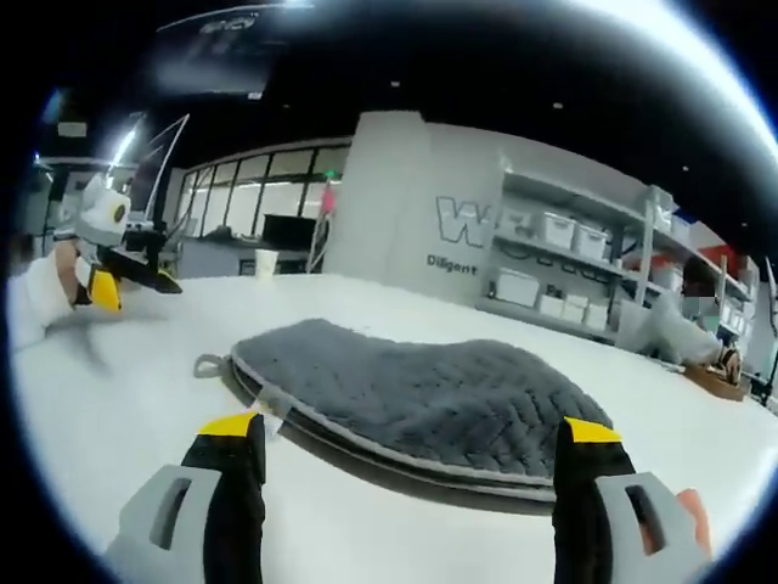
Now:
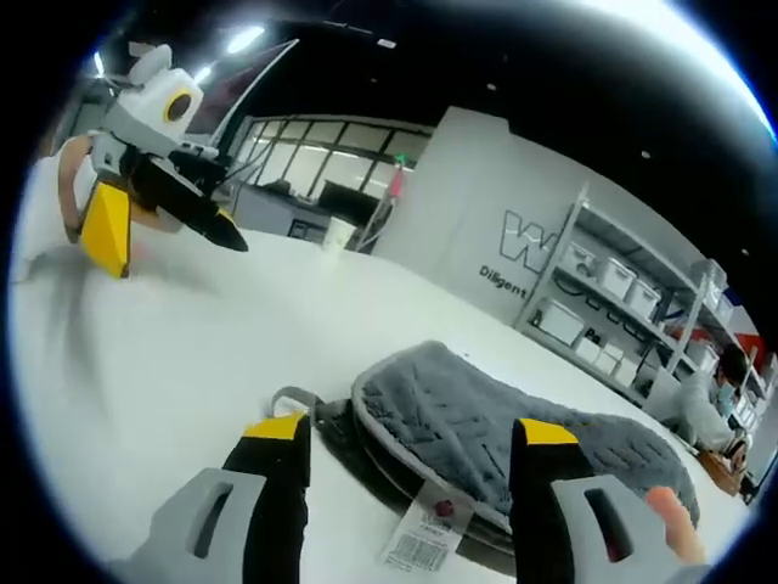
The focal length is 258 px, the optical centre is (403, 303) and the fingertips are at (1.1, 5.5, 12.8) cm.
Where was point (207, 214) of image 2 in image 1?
[154, 274]
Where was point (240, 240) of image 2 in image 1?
[177, 287]
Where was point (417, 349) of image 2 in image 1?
[291, 328]
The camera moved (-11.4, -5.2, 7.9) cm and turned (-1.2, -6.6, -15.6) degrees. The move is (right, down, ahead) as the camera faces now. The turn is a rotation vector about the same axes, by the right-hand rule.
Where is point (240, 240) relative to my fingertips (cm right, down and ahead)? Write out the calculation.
In image 1: (177, 287)
Lens distortion: too large to triangulate
Depth ≈ 20.0 cm
Right of the camera ≈ -15.2 cm
Down from the camera ≈ -5.9 cm
Offset = (right, down, depth) - fingertips = (-15.2, -5.9, 20.0) - (1.1, 5.5, 12.8) = (-16.3, -11.4, 7.2) cm
Between the fingers? no
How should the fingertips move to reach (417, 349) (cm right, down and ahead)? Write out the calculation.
In image 1: (291, 328)
Lens distortion: too large to triangulate
Depth ≈ 22.7 cm
Right of the camera = (x - centre x) * depth / focal length = (417 - 403) * 22.7 / 258 = 1.2 cm
Down from the camera = (y - centre y) * depth / focal length = (349 - 303) * 22.7 / 258 = 4.0 cm
Offset = (right, down, depth) - fingertips = (1.2, 4.0, 22.7) - (1.1, 5.5, 12.8) = (0.1, -1.5, 9.9) cm
Between the fingers? no
